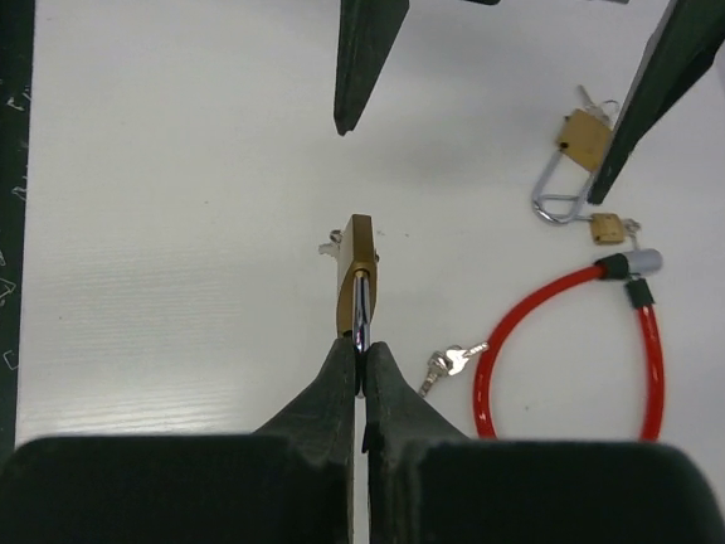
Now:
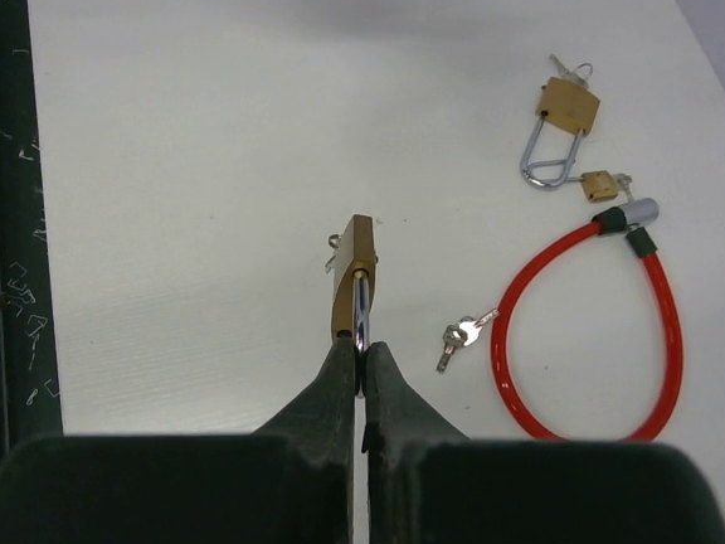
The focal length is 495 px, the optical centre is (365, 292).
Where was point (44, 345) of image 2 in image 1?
[8, 313]
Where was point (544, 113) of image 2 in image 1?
[563, 145]
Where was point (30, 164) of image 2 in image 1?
[19, 114]
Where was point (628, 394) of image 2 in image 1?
hidden
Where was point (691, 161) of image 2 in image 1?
[700, 218]
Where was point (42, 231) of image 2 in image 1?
[22, 189]
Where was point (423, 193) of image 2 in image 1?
[429, 210]
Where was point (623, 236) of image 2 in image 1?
[623, 284]
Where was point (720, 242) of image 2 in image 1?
[716, 304]
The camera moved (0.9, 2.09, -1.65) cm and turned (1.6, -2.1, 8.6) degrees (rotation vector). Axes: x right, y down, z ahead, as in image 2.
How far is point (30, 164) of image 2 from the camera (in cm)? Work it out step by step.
Same point in image 1: (19, 114)
Lens distortion: small
Without the rotation = (19, 114) rotated by (-1.6, 2.1, -8.6) degrees = (27, 184)
Parallax in y = 184 - 164 = 20 px
Pixels from centre = 184 - 292 = -108 px
Depth = (focal length × move down - pixels from centre × move ahead) / parallax = (495 × 2.09 - (-108) × (-1.65)) / 20 = (1034.55 - 178.2) / 20 = 856.35 / 20 = 42.8 cm
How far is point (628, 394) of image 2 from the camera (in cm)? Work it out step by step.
Same point in image 1: hidden, so can't triangulate
Depth ≈ 41.3 cm
